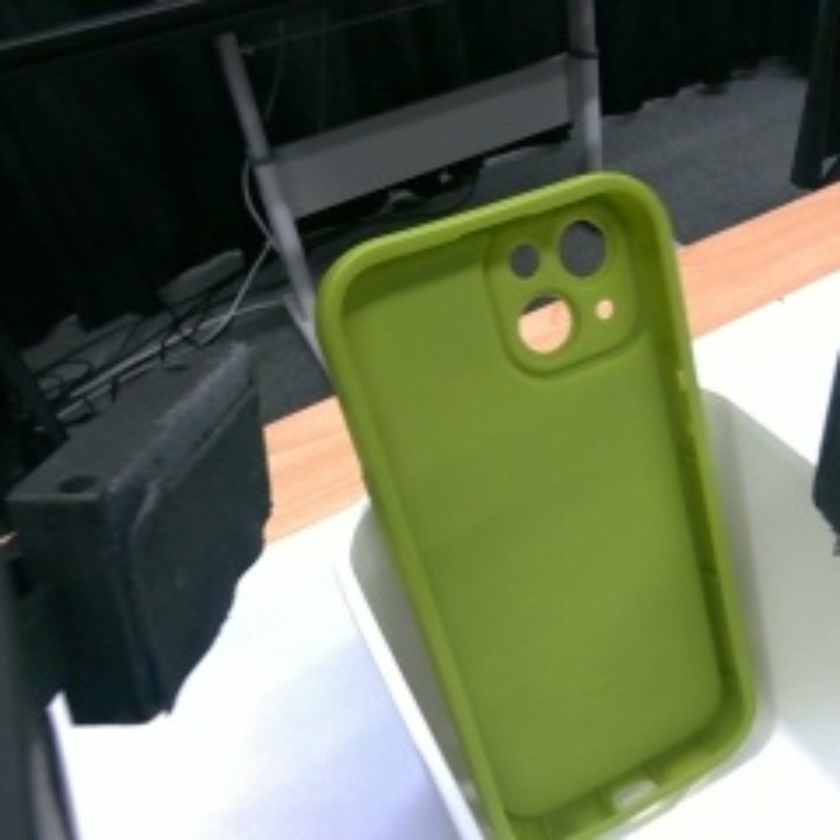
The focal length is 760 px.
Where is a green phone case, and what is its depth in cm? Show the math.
Location: (547, 509)
Edges: (396, 565), (707, 469)
Apparent size = √((707 - 396)² + (565 - 469)²) = 325 px
Real size ≈ 7.5 cm
Distance from the camera = focal length × real size / apparent size = 760 × 7.5 / 325 = 17.5 cm
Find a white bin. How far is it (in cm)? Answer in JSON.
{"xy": [834, 736], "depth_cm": 18.2}
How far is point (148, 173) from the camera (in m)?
1.713
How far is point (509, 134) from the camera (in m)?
1.743
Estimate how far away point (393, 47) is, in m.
1.732
